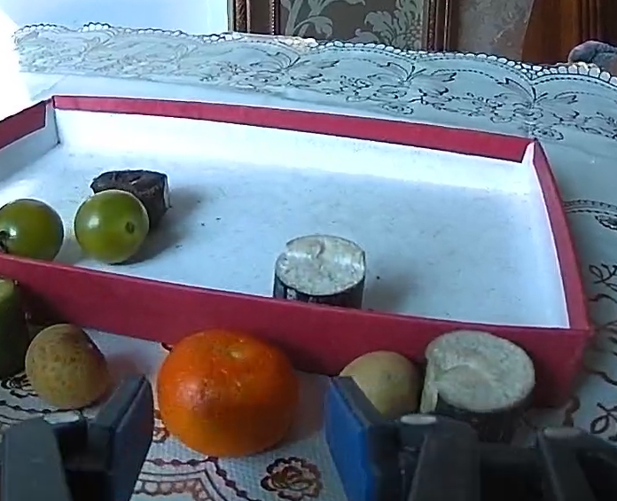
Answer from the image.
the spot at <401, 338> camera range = 21.4 cm
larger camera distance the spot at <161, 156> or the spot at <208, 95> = the spot at <208, 95>
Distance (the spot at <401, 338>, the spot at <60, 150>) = 29.4 cm
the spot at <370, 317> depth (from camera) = 21.3 cm
